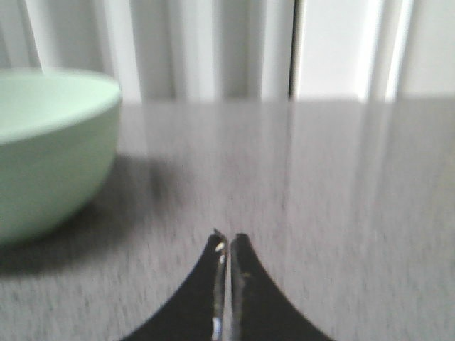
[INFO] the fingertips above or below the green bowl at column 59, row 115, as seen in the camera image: below
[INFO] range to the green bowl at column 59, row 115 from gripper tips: 31.0 cm
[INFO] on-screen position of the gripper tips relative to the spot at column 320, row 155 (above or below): below
